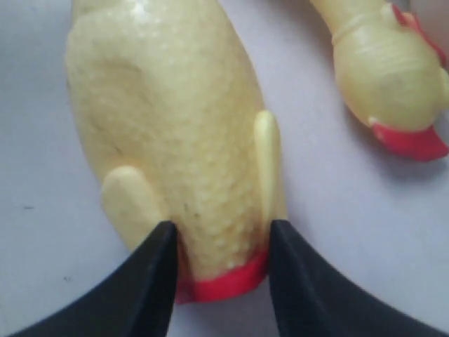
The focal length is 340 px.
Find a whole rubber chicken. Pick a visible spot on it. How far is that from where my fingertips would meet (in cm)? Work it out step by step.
Where the fingertips would meet: pixel (221, 246), depth ≈ 12.0 cm
Whole rubber chicken: pixel (179, 137), depth ≈ 10.8 cm
Ahead = object depth − fingertip depth = 10.8 − 12.0 = -1.2 cm
Right of the fingertips ≈ -1.3 cm
Down from the fingertips ≈ -3.7 cm
Total distance = √(ahead² + right² + down²) = √((-1.2)² + (-1.3)² + (-3.7)²) = 4.1 cm
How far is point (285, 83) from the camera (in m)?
0.185
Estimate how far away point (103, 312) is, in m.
0.067
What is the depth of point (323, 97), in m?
0.182
